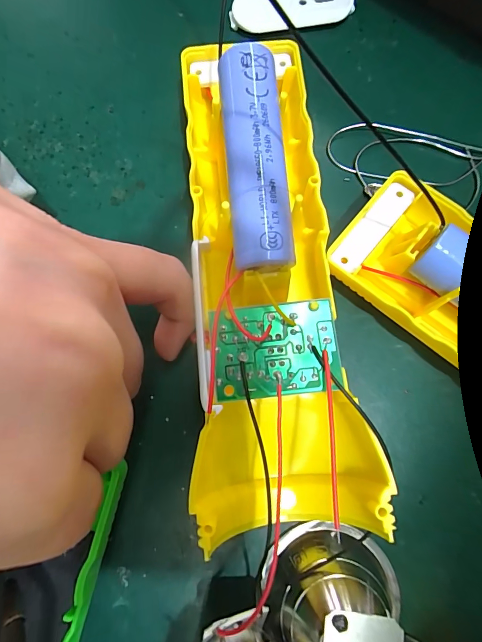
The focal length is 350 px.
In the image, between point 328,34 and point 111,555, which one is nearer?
point 111,555

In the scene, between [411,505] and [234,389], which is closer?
[234,389]

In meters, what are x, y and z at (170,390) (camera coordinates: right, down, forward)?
(-0.025, 0.024, 0.122)

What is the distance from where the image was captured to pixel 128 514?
0.378 feet

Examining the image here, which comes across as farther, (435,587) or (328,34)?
(328,34)

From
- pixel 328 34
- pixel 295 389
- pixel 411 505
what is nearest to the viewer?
pixel 295 389

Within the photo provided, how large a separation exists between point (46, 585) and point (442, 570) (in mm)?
123

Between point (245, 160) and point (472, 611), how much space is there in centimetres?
15.5

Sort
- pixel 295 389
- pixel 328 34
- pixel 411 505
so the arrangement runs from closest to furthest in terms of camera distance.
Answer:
pixel 295 389 < pixel 411 505 < pixel 328 34

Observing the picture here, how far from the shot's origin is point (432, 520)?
115mm

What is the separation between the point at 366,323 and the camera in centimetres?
12.6

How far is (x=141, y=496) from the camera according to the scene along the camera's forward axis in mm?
117

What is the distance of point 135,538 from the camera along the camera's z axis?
0.373 feet

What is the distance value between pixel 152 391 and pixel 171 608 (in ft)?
0.22

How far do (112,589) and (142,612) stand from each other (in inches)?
0.47

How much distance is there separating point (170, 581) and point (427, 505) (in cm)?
8.7

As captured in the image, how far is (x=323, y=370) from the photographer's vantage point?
9.5 centimetres

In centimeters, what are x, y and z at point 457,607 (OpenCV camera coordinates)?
(6.8, 9.1, 11.0)

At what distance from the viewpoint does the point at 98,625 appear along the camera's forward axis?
109mm

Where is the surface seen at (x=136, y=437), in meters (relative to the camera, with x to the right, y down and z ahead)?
(-0.035, 0.040, 0.118)

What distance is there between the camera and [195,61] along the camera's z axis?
128 millimetres

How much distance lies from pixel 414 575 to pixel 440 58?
0.20m

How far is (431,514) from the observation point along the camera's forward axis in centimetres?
11.5
